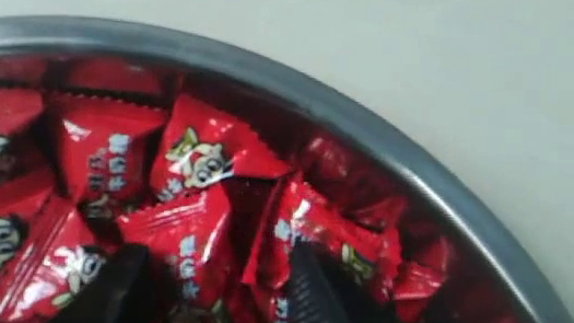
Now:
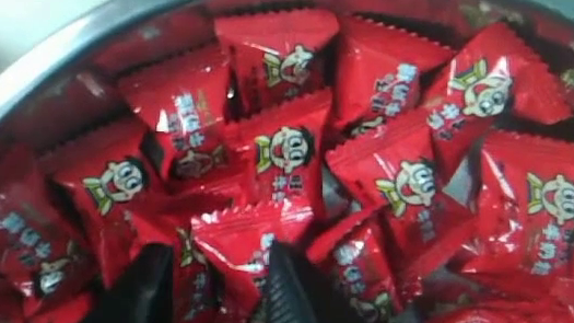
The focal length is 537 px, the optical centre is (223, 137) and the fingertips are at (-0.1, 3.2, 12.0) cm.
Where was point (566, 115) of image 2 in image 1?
[287, 167]
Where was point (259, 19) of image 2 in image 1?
out of view
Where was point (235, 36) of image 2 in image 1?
out of view
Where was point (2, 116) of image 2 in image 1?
out of view
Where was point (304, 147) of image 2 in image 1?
[15, 237]
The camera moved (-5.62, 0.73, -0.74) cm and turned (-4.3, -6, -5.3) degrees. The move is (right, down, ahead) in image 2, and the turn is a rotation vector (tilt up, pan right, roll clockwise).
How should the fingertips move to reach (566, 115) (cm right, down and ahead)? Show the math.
Match in image 1: (287, 167)
Lens distortion: small
Corrected for the turn = (287, 167) rotated by (4.3, 6, 5.3) degrees = (344, 135)
Shift in x = 344 - 566 = -222 px
Pixels from centre = 344 - 223 = 121 px
Depth = (focal length * move right - pixels from centre * move ahead) / shift = (537 * (-5.62) - 121 * (-0.74)) / (-222) = (-3017.94 - (-89.54)) / (-222) = -2928.4 / (-222) = 13.2 cm
Right of the camera = (x - centre x) * depth / focal length = (566 - 223) * 13.2 / 537 = 8.4 cm
Down from the camera = (y - centre y) * depth / focal length = (115 - 137) * 13.2 / 537 = -0.5 cm
From the fingertips = (right, down, depth) - fingertips = (8.4, -0.5, 13.2) - (-0.1, 3.2, 12.0) = (8.5, -3.7, 1.2) cm
Would the fingertips close on that exact spot? no
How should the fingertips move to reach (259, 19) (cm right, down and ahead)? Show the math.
Match in image 1: out of view, so can't triangulate
Estimated depth ≈ 13.0 cm
Right of the camera = (x - centre x) * depth / focal length = (259 - 223) * 13.0 / 537 = 0.9 cm
Down from the camera = (y - centre y) * depth / focal length = (19 - 137) * 13.0 / 537 = -2.9 cm
From the fingertips = (right, down, depth) - fingertips = (0.9, -2.9, 13.0) - (-0.1, 3.2, 12.0) = (1.0, -6.1, 1.0) cm
Would the fingertips close on that exact spot? no
